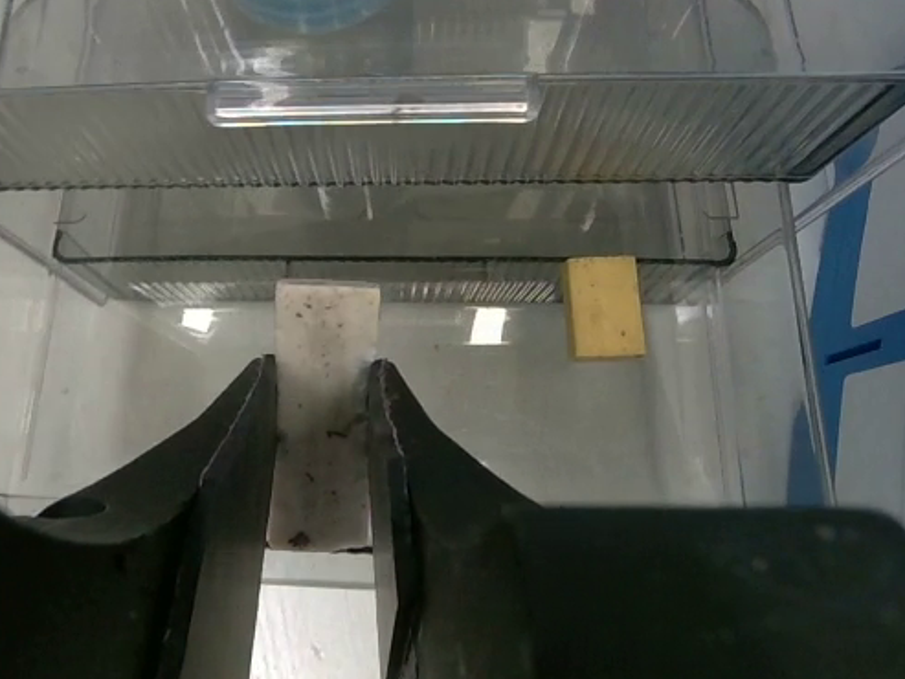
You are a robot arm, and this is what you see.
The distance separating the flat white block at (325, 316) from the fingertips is 1.7 cm.
